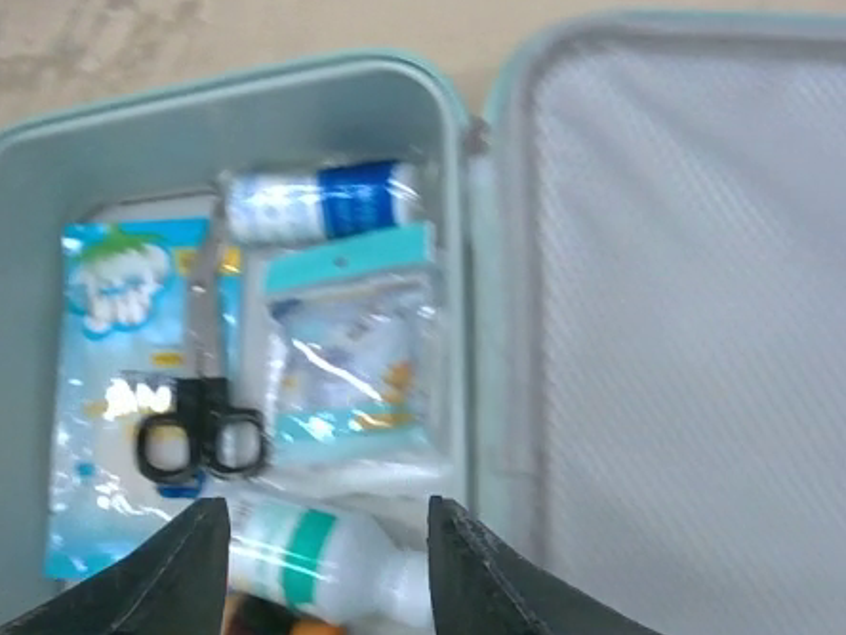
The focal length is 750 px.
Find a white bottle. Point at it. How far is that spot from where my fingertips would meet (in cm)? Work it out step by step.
Where the fingertips would meet: pixel (324, 515), depth ≈ 14.9 cm
White bottle: pixel (322, 561), depth ≈ 28.4 cm
Forward = object depth - fingertip depth = 28.4 - 14.9 = 13.5 cm
Right of the fingertips ≈ -0.2 cm
Down from the fingertips ≈ 3.3 cm
Distance = √(forward² + right² + down²) = √(13.5² + (-0.2)² + 3.3²) = 13.9 cm
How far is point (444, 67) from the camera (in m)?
0.345
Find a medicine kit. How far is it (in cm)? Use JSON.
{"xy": [618, 323], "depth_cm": 23.1}
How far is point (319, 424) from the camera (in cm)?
30.1
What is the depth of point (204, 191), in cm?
36.8
